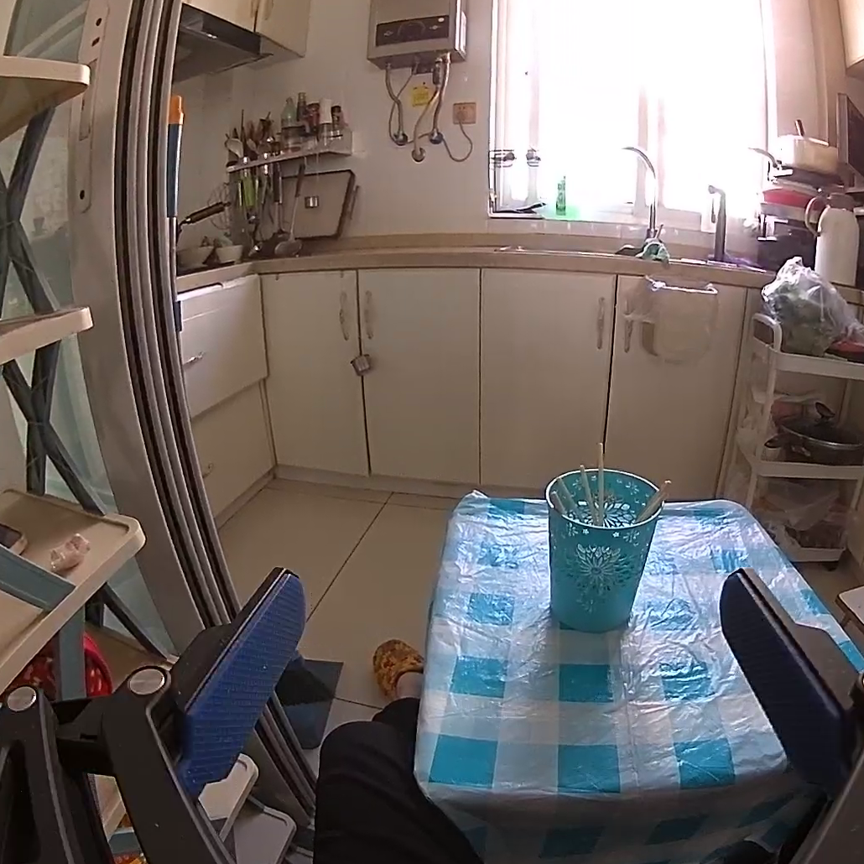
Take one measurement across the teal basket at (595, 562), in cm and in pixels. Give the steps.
Real size ≈ 10.7 cm
Edges: (549, 551), (648, 551)
Size in the image = 648 − 549 = 99 px
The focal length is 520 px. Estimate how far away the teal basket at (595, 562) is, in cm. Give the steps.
Distance = focal length × real size ÷ size in the image = 520 × 10.7 ÷ 99 = 56.2 cm
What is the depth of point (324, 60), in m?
1.603
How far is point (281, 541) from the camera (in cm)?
139.8
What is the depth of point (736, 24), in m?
1.453
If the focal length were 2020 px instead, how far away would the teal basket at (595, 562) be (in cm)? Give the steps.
Distance = focal length × real size ÷ size in the image = 2020 × 10.7 ÷ 99 = 218.3 cm
